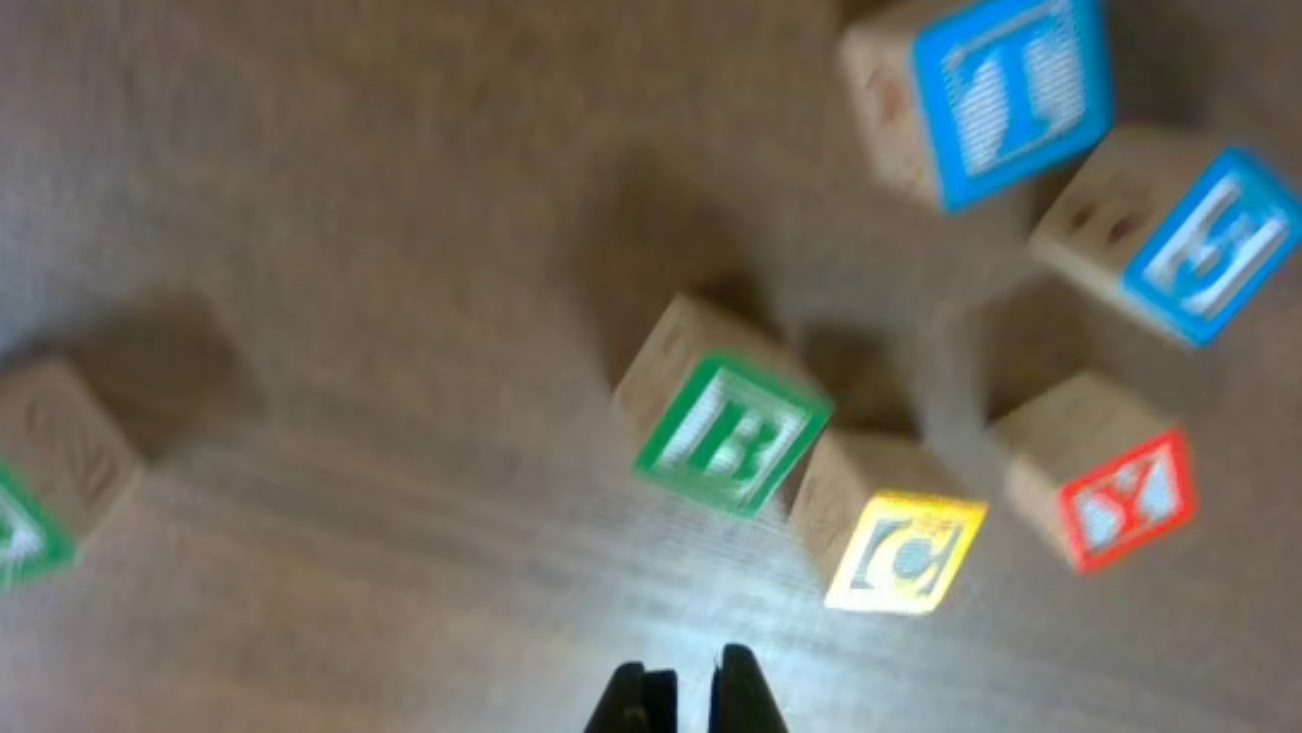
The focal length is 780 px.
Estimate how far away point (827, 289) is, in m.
0.175
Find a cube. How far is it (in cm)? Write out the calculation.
Position in the image: (1173, 229)
Edge pixels: (1086, 162), (1254, 290)
Apparent size = sqrt((1254 - 1086)^2 + (290 - 162)^2) = 211 px
Real size: about 4.2 cm
Distance from the camera = focal length * real size / apparent size = 780 * 4.2 / 211 = 15.5 cm
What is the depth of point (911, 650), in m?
0.237
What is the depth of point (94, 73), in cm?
13.3
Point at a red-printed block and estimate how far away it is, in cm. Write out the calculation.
Position in the image: (1125, 505)
Edge pixels: (1070, 535), (1191, 470)
Apparent size = sqrt((1191 - 1070)^2 + (535 - 470)^2) = 137 px
Real size: about 3.1 cm
Distance from the camera = focal length * real size / apparent size = 780 * 3.1 / 137 = 17.6 cm
